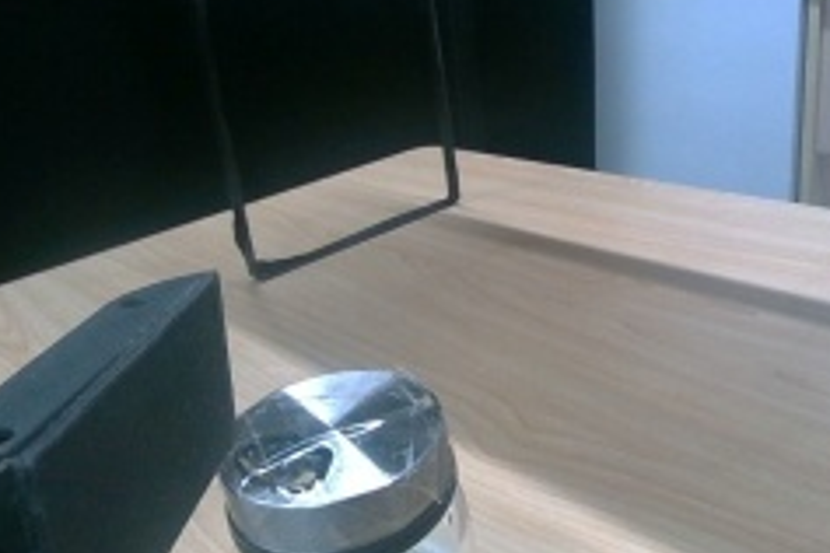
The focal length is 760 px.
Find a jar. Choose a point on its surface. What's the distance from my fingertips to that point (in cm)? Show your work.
Where the fingertips would meet: at (564, 296), depth: about 11.2 cm
Jar: at (351, 519), depth: about 19.4 cm
Forward = object depth - fingertip depth = 19.4 - 11.2 = 8.2 cm
Right of the fingertips: about -4.8 cm
Down from the fingertips: about 6.2 cm
Straight-line distance = sqrt(forward^2 + right^2 + down^2) = sqrt(8.2^2 + (-4.8)^2 + 6.2^2) = 11.3 cm
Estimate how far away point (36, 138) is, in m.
0.903
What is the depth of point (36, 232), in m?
0.920
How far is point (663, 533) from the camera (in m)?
0.334
